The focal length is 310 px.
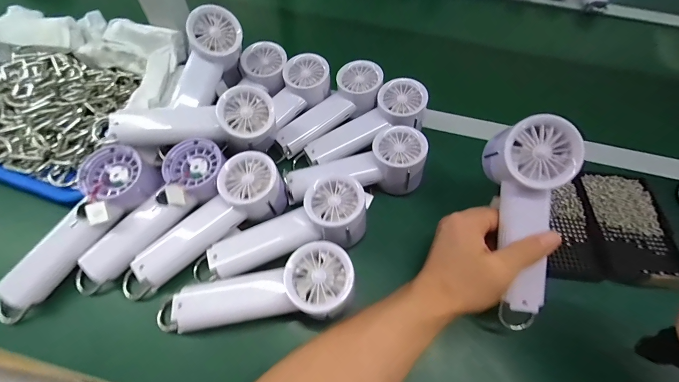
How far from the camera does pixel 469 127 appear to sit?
0.482 meters

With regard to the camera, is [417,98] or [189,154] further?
[417,98]

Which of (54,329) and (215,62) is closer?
(54,329)

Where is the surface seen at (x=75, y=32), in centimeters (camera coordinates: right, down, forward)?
(-38.2, -22.9, 44.4)

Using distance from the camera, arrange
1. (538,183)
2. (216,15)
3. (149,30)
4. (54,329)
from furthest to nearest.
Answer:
(149,30) > (216,15) > (54,329) > (538,183)

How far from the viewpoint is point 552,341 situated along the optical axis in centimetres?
31.6

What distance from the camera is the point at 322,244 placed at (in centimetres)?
29.1

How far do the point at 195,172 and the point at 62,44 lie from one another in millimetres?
317

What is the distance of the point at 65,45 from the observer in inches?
17.27

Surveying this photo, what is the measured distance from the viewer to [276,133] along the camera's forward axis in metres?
0.399

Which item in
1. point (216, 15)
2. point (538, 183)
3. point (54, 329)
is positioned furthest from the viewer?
point (216, 15)

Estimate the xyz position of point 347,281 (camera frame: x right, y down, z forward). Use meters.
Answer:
(0.007, 0.080, 0.274)

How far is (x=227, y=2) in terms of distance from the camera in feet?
2.782

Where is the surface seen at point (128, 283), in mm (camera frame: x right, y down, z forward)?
(-219, 96, 318)

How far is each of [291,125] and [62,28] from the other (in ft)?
1.183

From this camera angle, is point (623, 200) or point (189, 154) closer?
point (189, 154)

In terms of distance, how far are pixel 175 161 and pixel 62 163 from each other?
0.538ft

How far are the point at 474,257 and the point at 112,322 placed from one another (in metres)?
0.347

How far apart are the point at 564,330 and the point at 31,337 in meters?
0.522

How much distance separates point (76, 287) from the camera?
0.314 metres

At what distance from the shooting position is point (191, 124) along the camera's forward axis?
1.214 ft

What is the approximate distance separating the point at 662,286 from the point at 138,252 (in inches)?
21.86

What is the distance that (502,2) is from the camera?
2.365 feet
